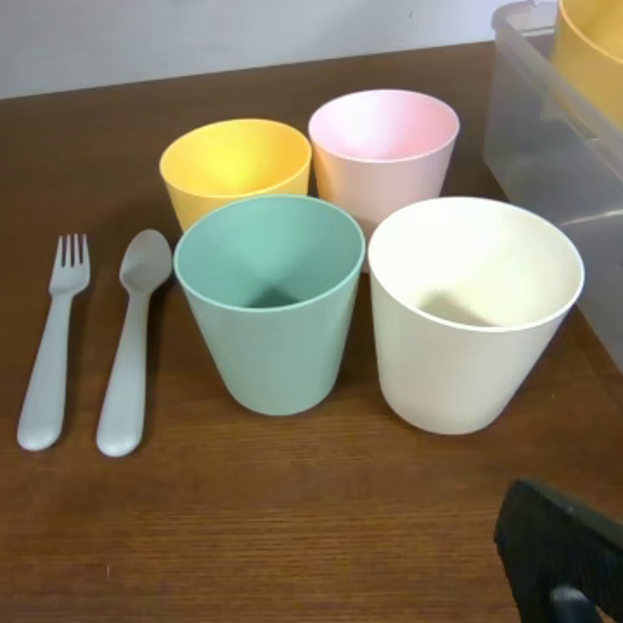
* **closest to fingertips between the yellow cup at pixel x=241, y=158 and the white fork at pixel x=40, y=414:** The white fork
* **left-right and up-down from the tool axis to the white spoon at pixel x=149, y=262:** Left 6 centimetres / down 6 centimetres
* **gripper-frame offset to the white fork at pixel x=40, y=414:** Left 10 centimetres / down 10 centimetres / forward 16 centimetres
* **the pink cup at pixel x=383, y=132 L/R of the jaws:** Right
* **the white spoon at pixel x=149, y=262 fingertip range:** 28 centimetres
